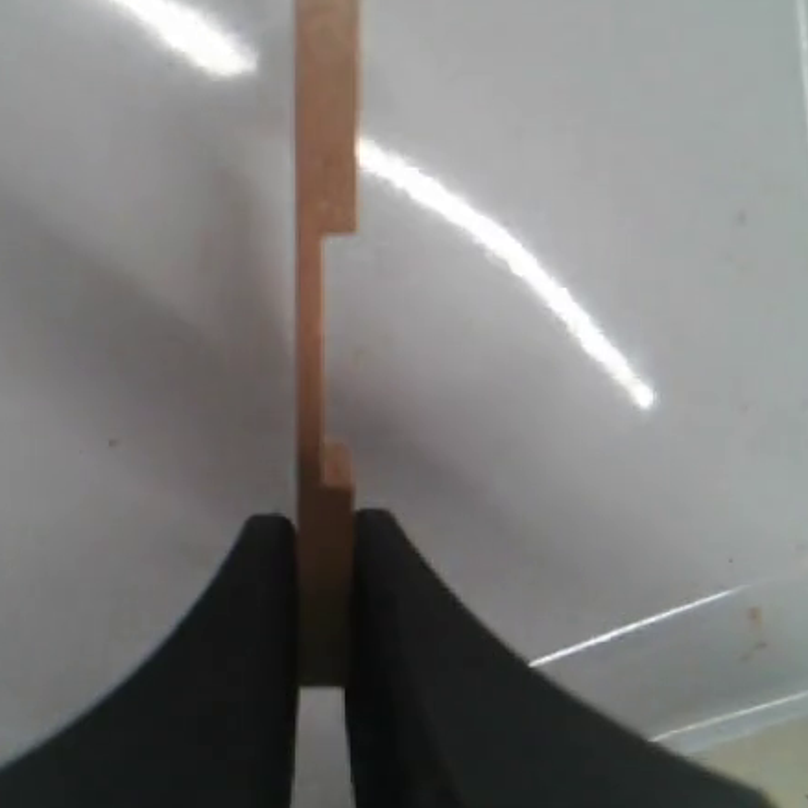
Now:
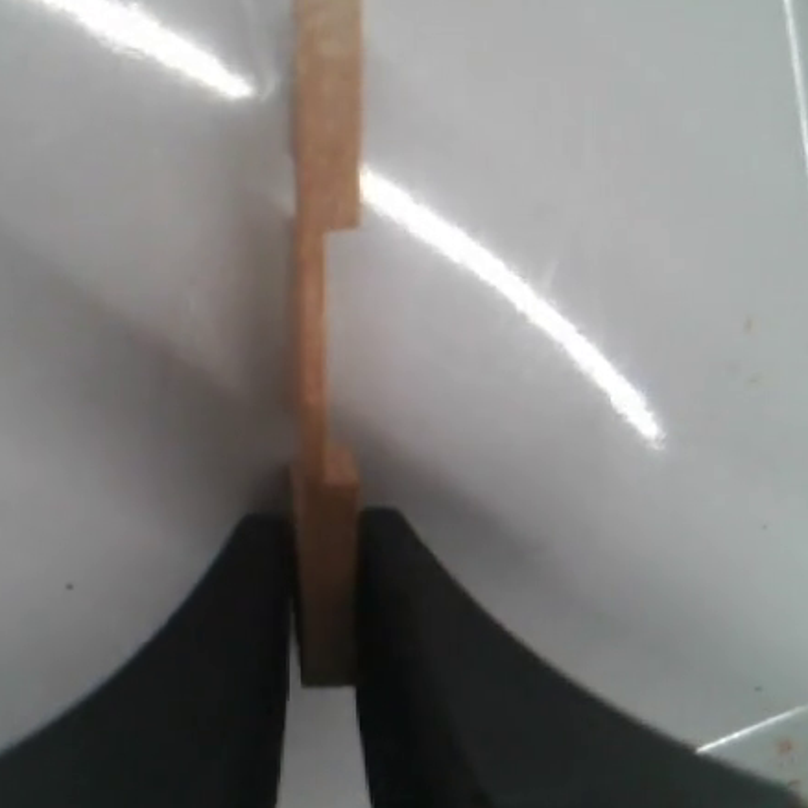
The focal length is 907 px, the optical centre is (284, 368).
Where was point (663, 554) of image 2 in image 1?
[649, 430]
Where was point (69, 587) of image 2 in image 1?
[105, 443]
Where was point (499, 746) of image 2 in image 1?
on the gripper
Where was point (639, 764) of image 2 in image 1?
on the gripper
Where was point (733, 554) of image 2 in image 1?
[713, 431]
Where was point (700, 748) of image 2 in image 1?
[676, 611]
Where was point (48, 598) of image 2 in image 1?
[87, 453]
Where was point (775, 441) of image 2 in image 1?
[756, 327]
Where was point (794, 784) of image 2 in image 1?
[761, 649]
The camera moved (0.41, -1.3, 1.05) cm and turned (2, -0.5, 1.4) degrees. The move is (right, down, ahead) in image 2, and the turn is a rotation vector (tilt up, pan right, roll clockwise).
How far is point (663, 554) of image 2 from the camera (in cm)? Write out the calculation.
Same point in image 1: (649, 430)
Lens distortion: small
With the camera's turn undone = (649, 430) rotated by (-2, 0.5, -1.4) degrees = (661, 453)
Parallax in y = 453 - 554 = -101 px
Pixels from centre = 453 - 368 = 85 px
Depth = (focal length * move down - pixels from centre * move ahead) / parallax = (907 * (-1.3) - 85 * 1.05) / (-101) = (-1179.1 - 89.25) / (-101) = -1268.35 / (-101) = 12.6 cm
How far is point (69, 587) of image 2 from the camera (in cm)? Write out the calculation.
Same point in image 1: (105, 443)
Lens distortion: small
With the camera's turn undone = (105, 443) rotated by (-2, 0.5, -1.4) degrees = (115, 479)
Parallax in y = 479 - 587 = -108 px
Pixels from centre = 479 - 368 = 111 px
Depth = (focal length * move down - pixels from centre * move ahead) / parallax = (907 * (-1.3) - 111 * 1.05) / (-108) = (-1179.1 - 116.55) / (-108) = -1295.65 / (-108) = 12.0 cm
